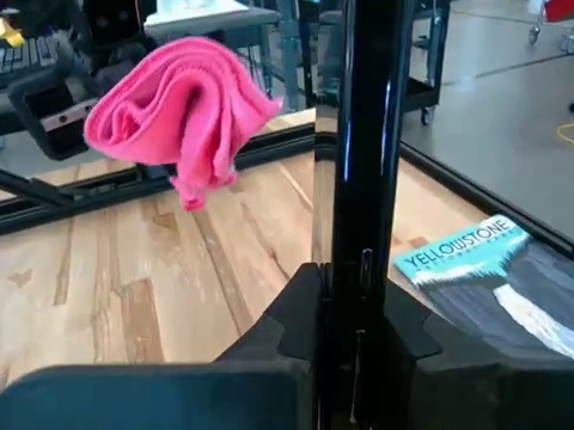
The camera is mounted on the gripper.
Input: If I'm looking through this camera, how far away is the point at <13, 271>?
Output: 0.489 meters
Input: Taking depth into account, what's the distance between the point at <13, 271> and the point at <142, 202>?
Output: 0.184 meters
Input: How far away from the viewer does the point at <243, 85> sit?
Output: 0.195 meters
